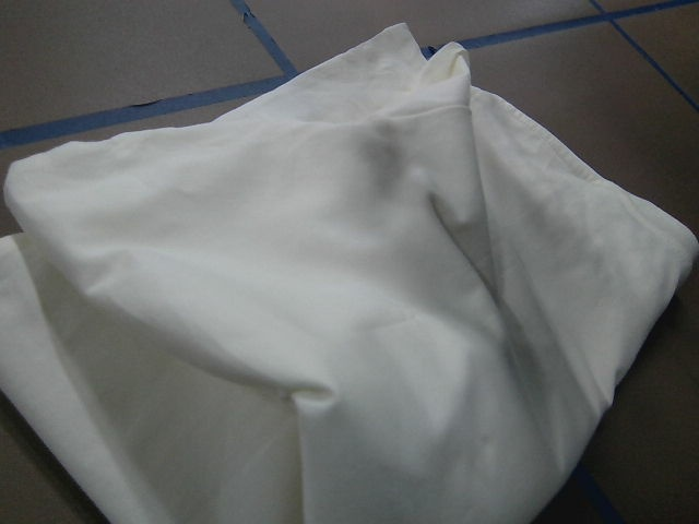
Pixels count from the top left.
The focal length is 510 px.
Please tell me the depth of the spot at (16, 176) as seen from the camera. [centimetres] Somewhere near 20.1 centimetres.
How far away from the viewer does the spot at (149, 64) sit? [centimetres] 28.6 centimetres or so.
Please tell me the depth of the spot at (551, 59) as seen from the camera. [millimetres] That's 443 millimetres.
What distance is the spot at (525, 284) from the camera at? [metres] Roughly 0.290 metres.
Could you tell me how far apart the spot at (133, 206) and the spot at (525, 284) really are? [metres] 0.209 metres or so.
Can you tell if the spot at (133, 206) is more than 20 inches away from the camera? No.
